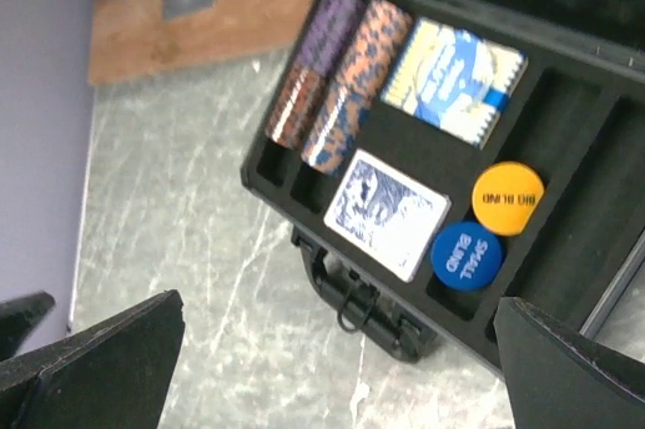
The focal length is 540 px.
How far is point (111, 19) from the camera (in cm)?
73.6
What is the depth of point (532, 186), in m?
0.361
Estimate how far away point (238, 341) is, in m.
0.574
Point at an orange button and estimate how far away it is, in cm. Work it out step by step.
Pixel: (508, 188)
Edges: (487, 227), (522, 164)
Apparent span = sqrt((522 - 487)^2 + (227 - 164)^2) = 72 px
Actual span: about 4.8 cm
Depth = focal length * actual span / apparent span = 540 * 4.8 / 72 = 36.0 cm
